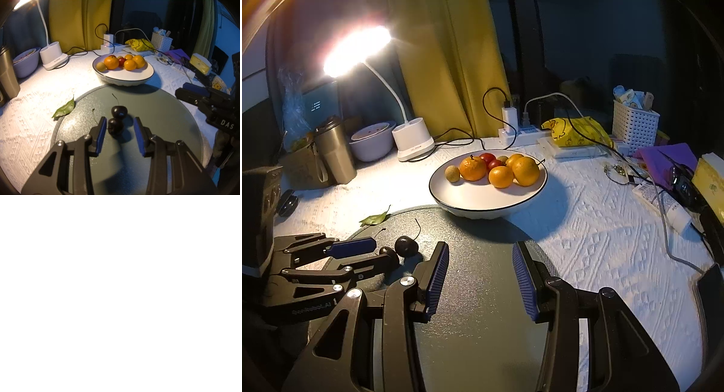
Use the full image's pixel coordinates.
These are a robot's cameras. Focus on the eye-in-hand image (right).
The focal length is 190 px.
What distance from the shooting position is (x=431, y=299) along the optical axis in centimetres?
7.2

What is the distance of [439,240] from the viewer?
0.22 meters

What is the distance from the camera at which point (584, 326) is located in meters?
0.12

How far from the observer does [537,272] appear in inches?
3.39

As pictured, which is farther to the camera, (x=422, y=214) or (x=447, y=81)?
(x=447, y=81)

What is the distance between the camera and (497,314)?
0.14 m

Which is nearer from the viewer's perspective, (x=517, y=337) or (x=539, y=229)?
(x=517, y=337)

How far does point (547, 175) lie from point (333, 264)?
341 millimetres

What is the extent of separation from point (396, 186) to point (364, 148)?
17.8 centimetres

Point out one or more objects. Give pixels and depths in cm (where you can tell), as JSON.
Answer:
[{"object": "yellow bag", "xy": [565, 136], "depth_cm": 32.3}, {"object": "lit white desk lamp", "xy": [413, 142], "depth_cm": 45.1}, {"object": "metal tumbler", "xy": [334, 151], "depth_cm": 32.3}, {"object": "pale bowl", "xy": [371, 143], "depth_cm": 40.3}, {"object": "white basket", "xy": [633, 124]}, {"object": "mat", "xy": [483, 301], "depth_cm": 15.5}]

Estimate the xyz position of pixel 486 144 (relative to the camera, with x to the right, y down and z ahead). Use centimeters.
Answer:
(1.5, -13.0, 44.7)

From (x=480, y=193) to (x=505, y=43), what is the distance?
1.347ft

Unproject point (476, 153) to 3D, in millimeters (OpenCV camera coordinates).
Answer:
(-9, -84, 346)

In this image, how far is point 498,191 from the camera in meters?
0.28

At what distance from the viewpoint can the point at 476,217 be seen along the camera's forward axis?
0.22m

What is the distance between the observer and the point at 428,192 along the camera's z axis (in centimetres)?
31.1

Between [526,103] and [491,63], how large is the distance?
128 millimetres

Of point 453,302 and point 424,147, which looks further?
point 424,147
